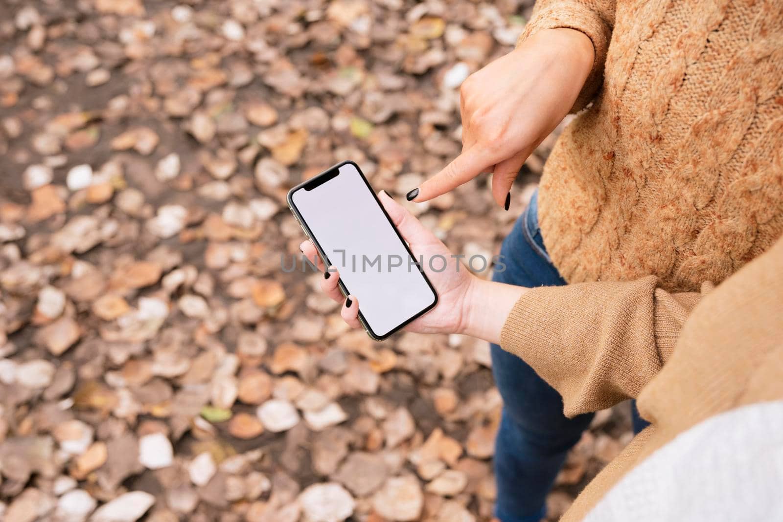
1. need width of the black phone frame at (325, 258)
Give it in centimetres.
About 7 cm
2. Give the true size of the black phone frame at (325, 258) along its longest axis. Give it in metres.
About 0.14 m
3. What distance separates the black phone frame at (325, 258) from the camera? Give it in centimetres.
About 63 cm
